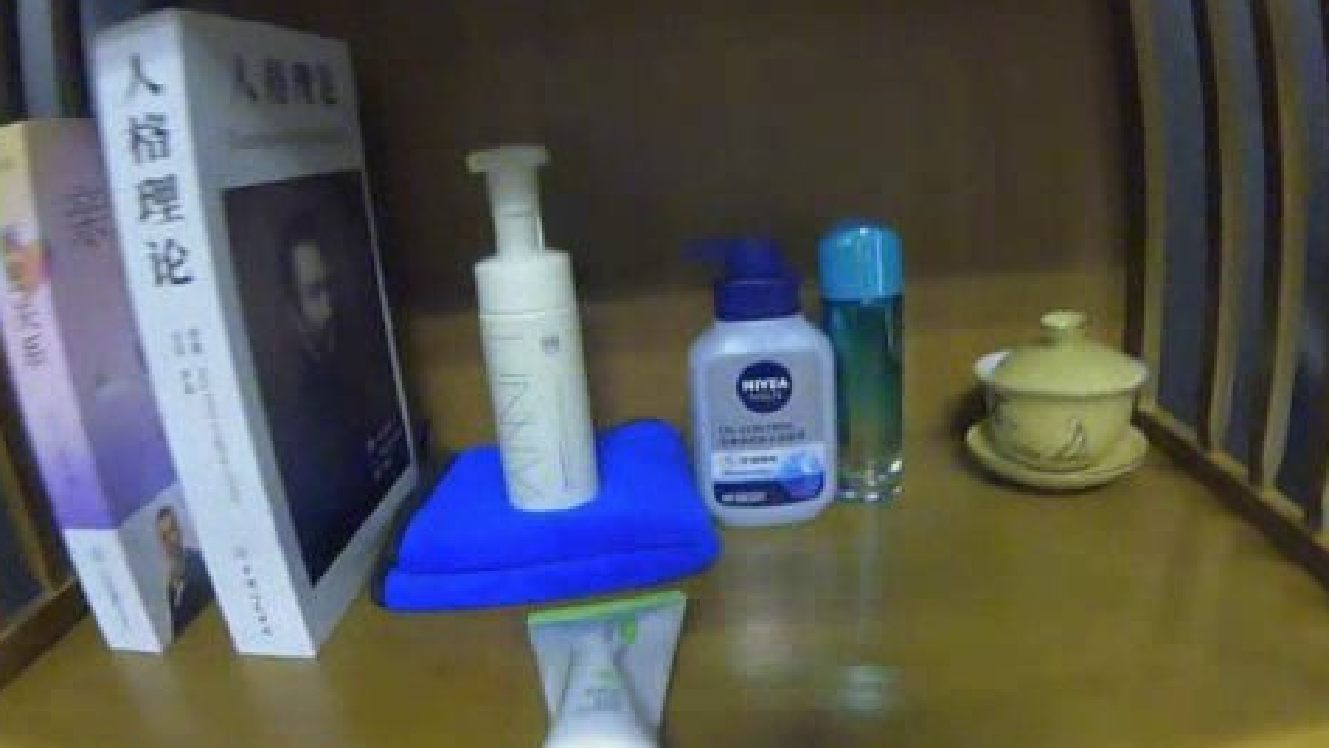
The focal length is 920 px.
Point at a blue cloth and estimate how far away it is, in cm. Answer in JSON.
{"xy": [484, 555], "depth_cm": 36.3}
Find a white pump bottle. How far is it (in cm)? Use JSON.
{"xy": [535, 350], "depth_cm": 39.7}
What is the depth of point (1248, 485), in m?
0.34
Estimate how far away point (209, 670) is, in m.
0.32
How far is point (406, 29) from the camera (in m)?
0.45
